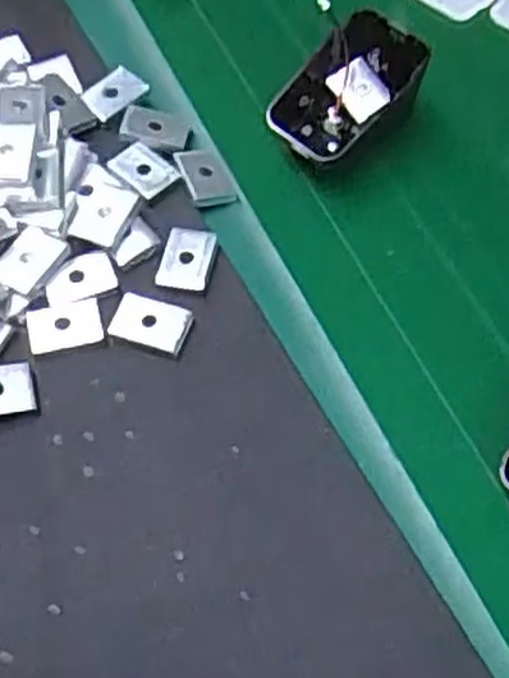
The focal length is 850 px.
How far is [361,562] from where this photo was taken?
285 mm

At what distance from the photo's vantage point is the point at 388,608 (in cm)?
27.6

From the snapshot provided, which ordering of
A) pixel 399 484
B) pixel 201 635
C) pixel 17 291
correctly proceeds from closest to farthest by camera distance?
pixel 201 635 → pixel 399 484 → pixel 17 291

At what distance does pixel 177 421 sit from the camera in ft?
1.039

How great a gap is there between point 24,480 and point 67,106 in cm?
17.2

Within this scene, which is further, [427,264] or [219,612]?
[427,264]

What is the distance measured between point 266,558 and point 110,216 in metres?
0.155

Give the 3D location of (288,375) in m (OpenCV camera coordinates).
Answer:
(0.013, 0.014, 0.325)

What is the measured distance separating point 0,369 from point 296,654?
0.152 metres

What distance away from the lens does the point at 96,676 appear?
0.881 feet

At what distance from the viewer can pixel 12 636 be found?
0.276 meters

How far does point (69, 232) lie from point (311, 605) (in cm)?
17.9

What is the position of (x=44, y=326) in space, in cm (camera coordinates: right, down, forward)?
(-8.1, -0.4, 33.5)

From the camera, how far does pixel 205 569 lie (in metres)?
0.286

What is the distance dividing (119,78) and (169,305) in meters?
0.124

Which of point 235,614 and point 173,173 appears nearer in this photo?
point 235,614

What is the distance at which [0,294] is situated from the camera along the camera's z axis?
34.0cm

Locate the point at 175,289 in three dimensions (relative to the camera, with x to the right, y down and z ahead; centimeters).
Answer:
(-3.1, -1.9, 34.5)

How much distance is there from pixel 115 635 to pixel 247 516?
2.37 inches

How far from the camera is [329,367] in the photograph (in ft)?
1.093

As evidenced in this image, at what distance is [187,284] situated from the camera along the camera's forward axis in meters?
0.346

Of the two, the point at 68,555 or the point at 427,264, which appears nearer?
the point at 68,555

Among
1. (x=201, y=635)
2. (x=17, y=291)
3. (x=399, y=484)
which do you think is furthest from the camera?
(x=17, y=291)
